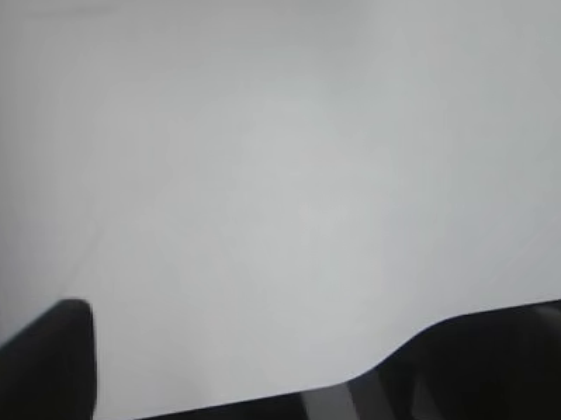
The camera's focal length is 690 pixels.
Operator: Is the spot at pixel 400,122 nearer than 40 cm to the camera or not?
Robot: Yes.
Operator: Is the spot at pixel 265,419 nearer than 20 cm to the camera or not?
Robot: No.
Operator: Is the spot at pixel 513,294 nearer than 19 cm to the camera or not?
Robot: No.
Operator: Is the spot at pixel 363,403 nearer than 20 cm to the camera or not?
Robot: No.
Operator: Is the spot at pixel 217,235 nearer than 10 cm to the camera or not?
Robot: No.
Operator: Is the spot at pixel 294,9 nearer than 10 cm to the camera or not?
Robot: No.
